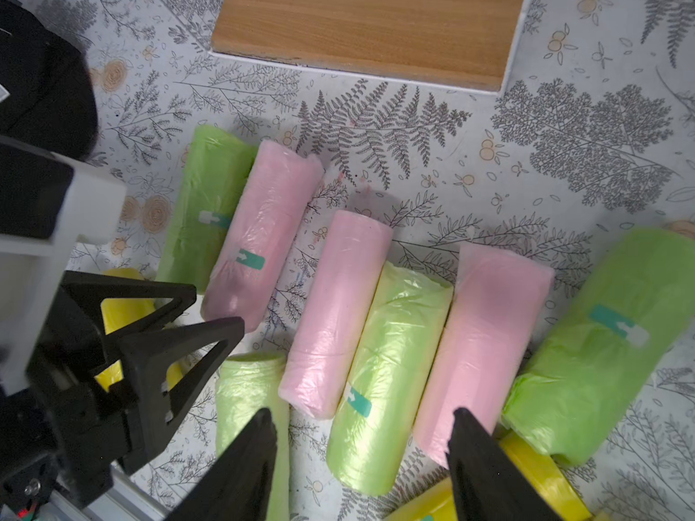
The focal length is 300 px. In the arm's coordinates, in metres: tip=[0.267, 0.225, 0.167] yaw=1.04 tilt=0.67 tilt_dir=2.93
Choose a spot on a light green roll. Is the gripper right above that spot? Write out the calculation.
Light green roll: at (390, 370)
Spot straight below the gripper: (403, 364)
Offset right in the picture ≈ -0.009 m
Offset up in the picture ≈ -0.004 m
Picture right, in the arm's axes = (cos(yaw), sin(yaw)) = (cos(1.04), sin(1.04)) = (0.506, 0.862)
Picture up, in the arm's axes = (-sin(yaw), cos(yaw)) = (-0.862, 0.506)
Move = offset right · picture right + offset up · picture up = -0.009 · (0.506, 0.862) + (-0.004) · (-0.862, 0.506) = (-0.001, -0.010) m
New position = tip + move = (0.267, 0.225) + (-0.001, -0.010) = (0.266, 0.215) m
Length of the move = √((-0.001)² + (-0.010)²) = 0.010 m
Lined up (within 0.02 m)? 0.010 < 0.02, so yes
